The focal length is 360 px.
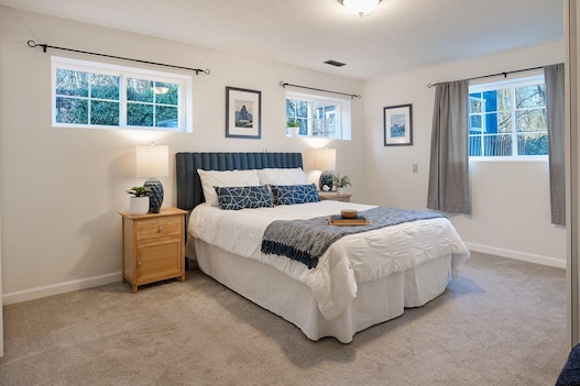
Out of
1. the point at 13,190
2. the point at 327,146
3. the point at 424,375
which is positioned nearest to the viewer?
the point at 424,375

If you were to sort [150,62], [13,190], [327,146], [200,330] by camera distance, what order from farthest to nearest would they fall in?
[327,146], [150,62], [13,190], [200,330]

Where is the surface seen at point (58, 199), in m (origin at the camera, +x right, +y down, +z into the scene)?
(-2.08, 0.06, 3.30)

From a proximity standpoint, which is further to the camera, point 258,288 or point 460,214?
point 460,214

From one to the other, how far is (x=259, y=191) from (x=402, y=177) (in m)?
2.62

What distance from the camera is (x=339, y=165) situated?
5.54m

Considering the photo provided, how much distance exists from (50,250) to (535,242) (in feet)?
16.5

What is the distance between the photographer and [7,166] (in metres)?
3.03

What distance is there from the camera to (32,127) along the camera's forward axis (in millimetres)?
3144

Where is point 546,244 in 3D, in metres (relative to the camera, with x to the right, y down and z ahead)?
(2.90, 0.58, 4.03)

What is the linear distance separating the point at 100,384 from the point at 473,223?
4.38 m

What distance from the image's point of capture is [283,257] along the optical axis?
2.56m

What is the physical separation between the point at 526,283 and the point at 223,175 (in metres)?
3.20

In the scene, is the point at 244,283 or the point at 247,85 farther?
the point at 247,85

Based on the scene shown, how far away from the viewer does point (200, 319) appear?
2723 mm

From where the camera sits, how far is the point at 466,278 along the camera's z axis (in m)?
3.57

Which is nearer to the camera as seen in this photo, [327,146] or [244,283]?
[244,283]

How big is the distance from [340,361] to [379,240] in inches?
32.5

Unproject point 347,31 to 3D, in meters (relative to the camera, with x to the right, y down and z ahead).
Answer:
(0.57, -1.62, 3.59)

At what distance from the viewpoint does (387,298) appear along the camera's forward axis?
8.70 ft

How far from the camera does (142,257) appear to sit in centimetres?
328

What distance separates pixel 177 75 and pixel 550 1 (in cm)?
353

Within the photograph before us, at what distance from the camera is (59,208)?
3.30 metres
